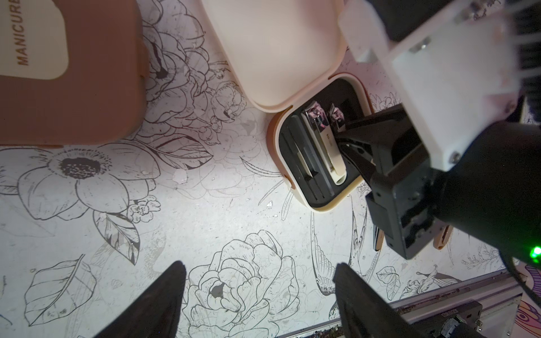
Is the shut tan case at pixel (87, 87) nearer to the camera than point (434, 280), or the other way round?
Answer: shut tan case at pixel (87, 87)
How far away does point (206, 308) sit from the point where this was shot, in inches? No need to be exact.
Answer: 7
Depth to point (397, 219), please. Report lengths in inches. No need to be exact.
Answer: 4
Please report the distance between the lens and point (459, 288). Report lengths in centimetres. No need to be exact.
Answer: 35
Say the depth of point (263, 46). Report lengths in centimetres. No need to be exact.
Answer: 16
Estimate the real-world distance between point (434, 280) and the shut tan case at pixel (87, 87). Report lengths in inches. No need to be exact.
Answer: 20
